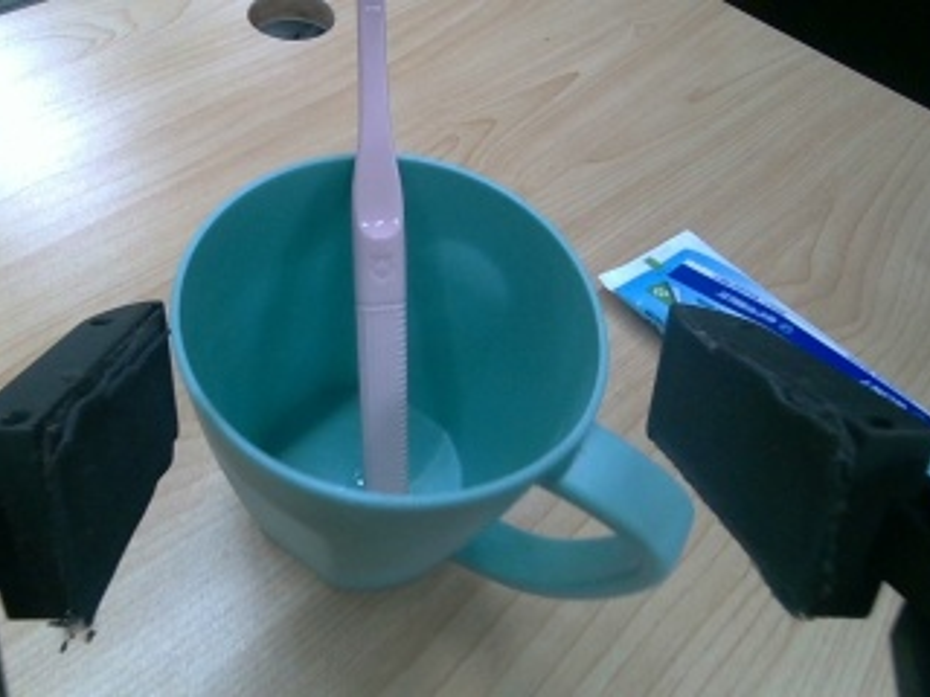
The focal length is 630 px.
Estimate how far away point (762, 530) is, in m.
0.08
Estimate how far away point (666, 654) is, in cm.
19.0
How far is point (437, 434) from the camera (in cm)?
21.5
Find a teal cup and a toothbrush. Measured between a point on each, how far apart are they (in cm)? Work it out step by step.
Teal cup: at (510, 437), depth ≈ 17.4 cm
Toothbrush: at (376, 175), depth ≈ 14.2 cm
Gap in the image plane ≈ 7.3 cm
Depth gap = 17.4 - 14.2 = 3.2 cm
Straight-line distance = sqrt(gap in the image plane^2 + depth gap^2) = sqrt(7.3^2 + 3.2^2) = 8.0 cm
